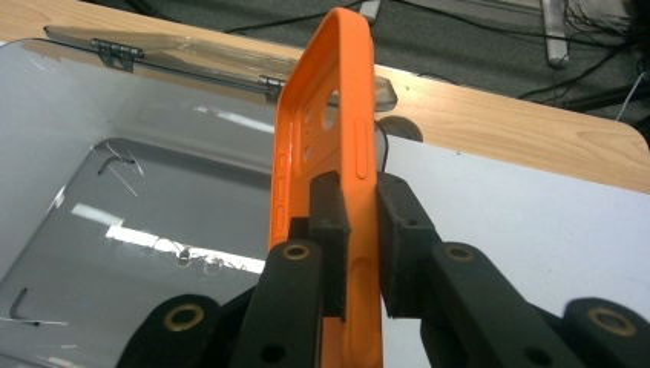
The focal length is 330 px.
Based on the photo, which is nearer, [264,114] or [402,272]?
[402,272]

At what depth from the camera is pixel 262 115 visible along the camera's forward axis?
29.9cm

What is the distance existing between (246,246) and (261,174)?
6.0 cm

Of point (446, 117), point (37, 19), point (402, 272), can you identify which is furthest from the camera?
point (37, 19)

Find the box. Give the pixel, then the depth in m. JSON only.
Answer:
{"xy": [115, 190], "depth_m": 0.258}

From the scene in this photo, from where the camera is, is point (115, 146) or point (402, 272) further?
point (115, 146)

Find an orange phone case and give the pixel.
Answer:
(327, 146)

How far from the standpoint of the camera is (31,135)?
9.67 inches

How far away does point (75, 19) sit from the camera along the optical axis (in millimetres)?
375

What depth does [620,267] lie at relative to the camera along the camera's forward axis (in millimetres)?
258

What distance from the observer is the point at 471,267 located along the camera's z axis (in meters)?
0.063

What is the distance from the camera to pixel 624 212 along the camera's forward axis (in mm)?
281

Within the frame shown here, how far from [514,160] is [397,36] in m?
1.186

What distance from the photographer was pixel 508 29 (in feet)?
4.665

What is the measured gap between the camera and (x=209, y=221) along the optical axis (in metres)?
0.252

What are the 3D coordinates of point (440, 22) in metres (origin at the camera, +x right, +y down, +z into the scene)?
(0.496, -0.685, 1.410)

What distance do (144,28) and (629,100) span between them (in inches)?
58.05

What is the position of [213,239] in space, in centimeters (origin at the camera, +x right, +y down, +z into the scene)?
(-8.2, 4.2, 24.6)

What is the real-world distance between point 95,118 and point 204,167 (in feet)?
0.364
